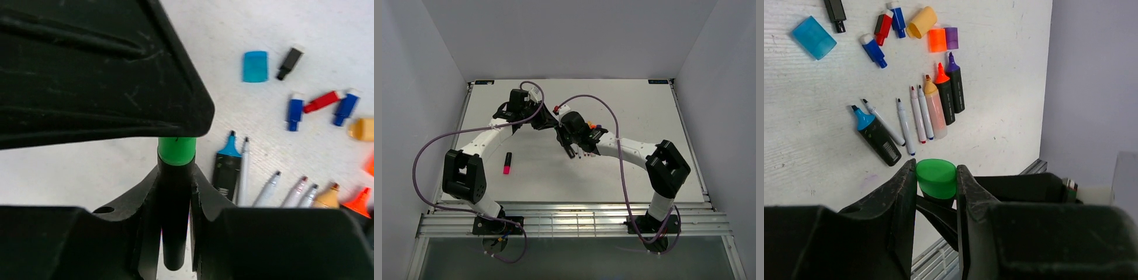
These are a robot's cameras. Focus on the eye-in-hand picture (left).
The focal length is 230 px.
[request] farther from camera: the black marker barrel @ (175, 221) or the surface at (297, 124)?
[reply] The surface at (297, 124).
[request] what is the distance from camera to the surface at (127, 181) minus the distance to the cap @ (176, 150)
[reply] 170 mm.
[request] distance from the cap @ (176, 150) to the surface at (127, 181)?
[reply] 187 mm.
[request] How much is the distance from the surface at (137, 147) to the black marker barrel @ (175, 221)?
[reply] 160 mm.
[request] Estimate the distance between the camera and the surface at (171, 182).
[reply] 110 mm.
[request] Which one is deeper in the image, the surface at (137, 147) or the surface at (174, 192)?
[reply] The surface at (137, 147).
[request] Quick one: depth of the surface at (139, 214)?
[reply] 71 mm.
